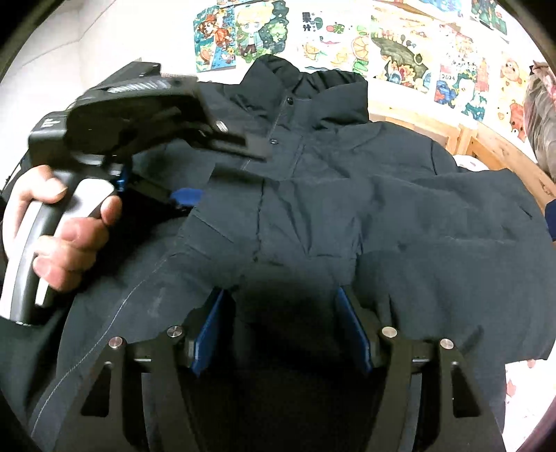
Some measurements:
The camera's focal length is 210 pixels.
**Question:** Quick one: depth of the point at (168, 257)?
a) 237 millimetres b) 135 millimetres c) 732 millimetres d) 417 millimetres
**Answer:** b

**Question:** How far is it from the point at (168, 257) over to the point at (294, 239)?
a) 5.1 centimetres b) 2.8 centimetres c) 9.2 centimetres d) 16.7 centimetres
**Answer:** c

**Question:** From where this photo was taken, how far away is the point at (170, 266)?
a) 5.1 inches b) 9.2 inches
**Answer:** a

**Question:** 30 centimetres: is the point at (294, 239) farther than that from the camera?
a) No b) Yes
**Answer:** a

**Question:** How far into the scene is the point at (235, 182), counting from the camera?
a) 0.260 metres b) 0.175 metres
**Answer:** b

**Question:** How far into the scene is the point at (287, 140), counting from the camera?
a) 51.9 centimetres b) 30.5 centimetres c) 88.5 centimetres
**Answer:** b

